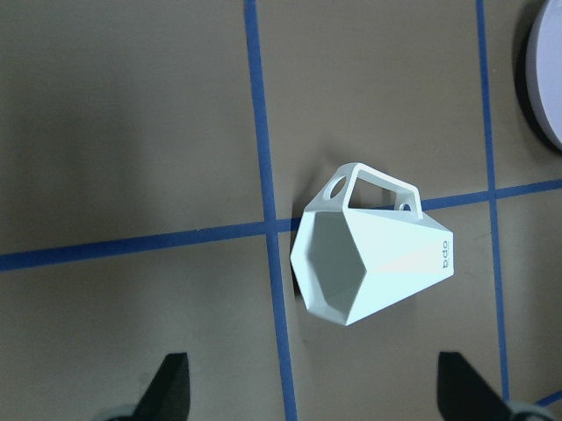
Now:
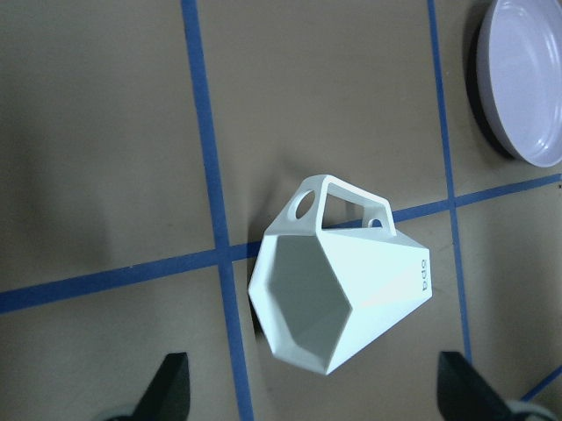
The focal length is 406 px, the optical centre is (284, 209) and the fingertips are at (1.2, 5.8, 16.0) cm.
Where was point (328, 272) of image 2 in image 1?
[350, 242]
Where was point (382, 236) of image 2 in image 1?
[408, 218]
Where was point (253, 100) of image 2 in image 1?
[301, 98]
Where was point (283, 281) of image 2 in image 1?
[318, 251]
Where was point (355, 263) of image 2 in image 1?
[375, 237]
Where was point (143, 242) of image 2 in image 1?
[208, 212]
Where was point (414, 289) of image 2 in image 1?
[435, 266]
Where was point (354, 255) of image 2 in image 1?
[376, 231]
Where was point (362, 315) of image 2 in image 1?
[377, 279]
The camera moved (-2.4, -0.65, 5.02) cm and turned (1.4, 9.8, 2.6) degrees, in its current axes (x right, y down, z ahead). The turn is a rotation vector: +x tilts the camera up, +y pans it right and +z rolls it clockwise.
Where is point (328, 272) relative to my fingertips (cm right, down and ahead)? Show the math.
In image 1: (350, 242)
Lens distortion: small
Without the rotation = (350, 242) rotated by (-1.4, -9.8, -2.6) degrees = (282, 250)
Shift in x = 282 - 328 = -46 px
Pixels from centre = 282 - 284 = -2 px
Depth = (focal length * move right - pixels from centre * move ahead) / shift = (406 * (-2.4) - (-2) * 5.02) / (-46) = (-974.4 - (-10.04)) / (-46) = -964.36 / (-46) = 21.0 cm
Right of the camera = (x - centre x) * depth / focal length = (328 - 284) * 21.0 / 406 = 2.3 cm
Down from the camera = (y - centre y) * depth / focal length = (272 - 209) * 21.0 / 406 = 3.3 cm
Offset = (right, down, depth) - fingertips = (2.3, 3.3, 21.0) - (1.2, 5.8, 16.0) = (1.1, -2.5, 5.0) cm
If I closed now, would that point be between the fingertips? no
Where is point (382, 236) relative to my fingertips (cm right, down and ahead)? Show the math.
In image 1: (408, 218)
Lens distortion: small
Without the rotation = (408, 218) rotated by (-1.4, -9.8, -2.6) degrees = (336, 224)
Shift in x = 336 - 382 = -46 px
Pixels from centre = 336 - 284 = 52 px
Depth = (focal length * move right - pixels from centre * move ahead) / shift = (406 * (-2.4) - 52 * 5.02) / (-46) = (-974.4 - 261.04) / (-46) = -1235.44 / (-46) = 26.9 cm
Right of the camera = (x - centre x) * depth / focal length = (382 - 284) * 26.9 / 406 = 6.5 cm
Down from the camera = (y - centre y) * depth / focal length = (236 - 209) * 26.9 / 406 = 1.8 cm
Offset = (right, down, depth) - fingertips = (6.5, 1.8, 26.9) - (1.2, 5.8, 16.0) = (5.3, -4.0, 10.9) cm
If I closed now, would that point be between the fingertips? no
